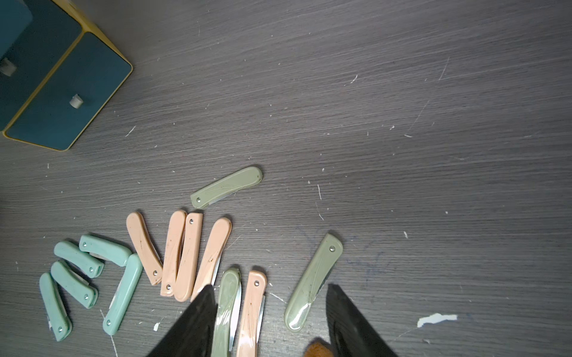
measured distance the surface at <505, 276> to the surface at <461, 95>: 164 mm
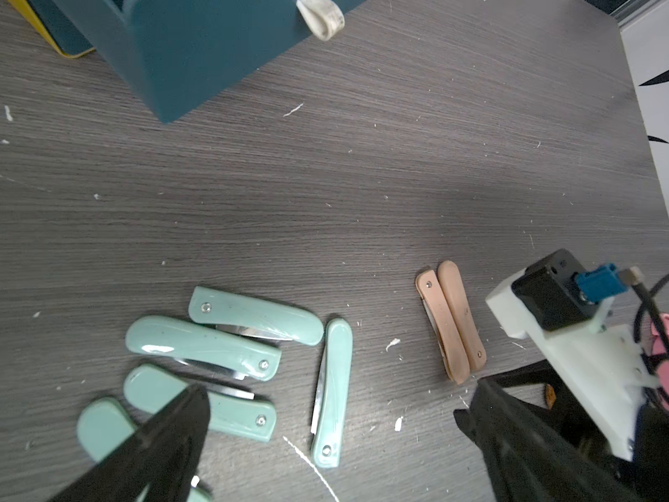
measured distance the surface at <301, 331> to the surface at <114, 324>: 121 mm
